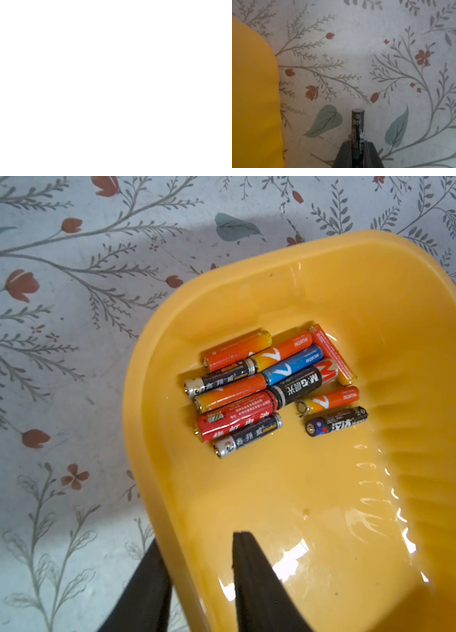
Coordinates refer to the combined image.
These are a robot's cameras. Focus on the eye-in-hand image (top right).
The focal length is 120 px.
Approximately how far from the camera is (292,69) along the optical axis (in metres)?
0.110

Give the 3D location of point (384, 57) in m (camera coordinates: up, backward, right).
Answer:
(0.021, -0.100, 0.035)

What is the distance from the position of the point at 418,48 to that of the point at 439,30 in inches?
0.90

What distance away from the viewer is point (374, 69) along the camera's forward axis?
10.1 centimetres

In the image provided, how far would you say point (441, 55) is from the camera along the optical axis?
0.310 ft

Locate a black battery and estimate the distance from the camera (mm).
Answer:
(358,128), 89 mm

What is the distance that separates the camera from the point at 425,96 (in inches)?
3.78

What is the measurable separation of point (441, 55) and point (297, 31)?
0.404ft

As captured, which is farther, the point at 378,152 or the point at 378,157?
the point at 378,152

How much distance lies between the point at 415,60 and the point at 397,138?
0.062m

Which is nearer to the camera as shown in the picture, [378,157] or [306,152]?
[378,157]

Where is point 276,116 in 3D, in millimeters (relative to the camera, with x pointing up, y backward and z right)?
(-23, -104, -52)

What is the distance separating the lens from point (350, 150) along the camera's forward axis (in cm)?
8.8

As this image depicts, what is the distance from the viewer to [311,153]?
0.355 ft

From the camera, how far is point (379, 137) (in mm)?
101

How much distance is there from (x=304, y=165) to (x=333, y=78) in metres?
0.071

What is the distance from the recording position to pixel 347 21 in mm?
104
